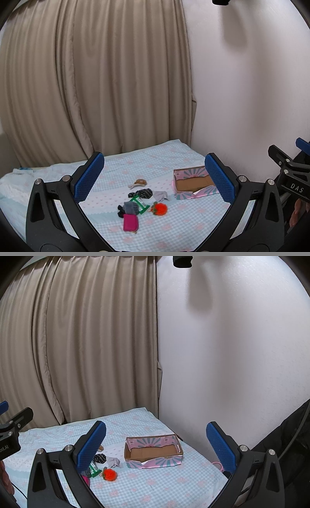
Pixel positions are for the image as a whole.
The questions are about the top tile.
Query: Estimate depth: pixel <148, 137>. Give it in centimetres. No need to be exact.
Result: 112 centimetres or so.
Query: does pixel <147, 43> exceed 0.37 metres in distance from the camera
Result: yes
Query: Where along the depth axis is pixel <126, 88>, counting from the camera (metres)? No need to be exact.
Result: That's 0.91 metres.
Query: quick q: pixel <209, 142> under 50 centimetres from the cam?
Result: no
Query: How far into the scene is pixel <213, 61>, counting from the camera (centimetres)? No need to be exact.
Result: It's about 79 centimetres away.
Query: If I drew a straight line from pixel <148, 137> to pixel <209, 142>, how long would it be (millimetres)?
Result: Just about 578 millimetres.
